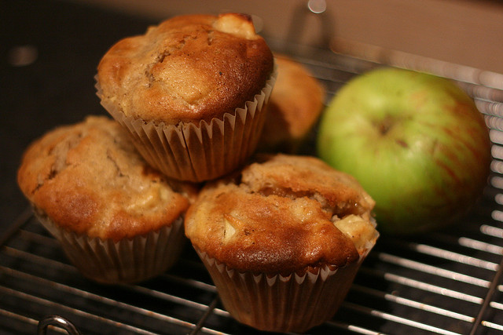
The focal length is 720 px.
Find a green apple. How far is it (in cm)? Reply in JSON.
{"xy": [408, 146], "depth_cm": 31.4}
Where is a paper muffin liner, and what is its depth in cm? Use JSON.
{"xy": [198, 140], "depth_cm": 28.8}
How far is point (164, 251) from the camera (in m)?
0.313
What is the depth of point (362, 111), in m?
0.336
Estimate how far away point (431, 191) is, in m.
0.314
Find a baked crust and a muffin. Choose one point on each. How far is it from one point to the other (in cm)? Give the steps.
Baked crust: at (282, 216), depth ~ 27.9 cm
Muffin: at (105, 201), depth ~ 29.3 cm
Offset across the image ~ 7.1 cm
Depth offset = 29.3 - 27.9 = 1.4 cm
Distance = sqrt(offset across the image**2 + depth offset**2) = sqrt(7.1**2 + 1.4**2) = 7.2 cm
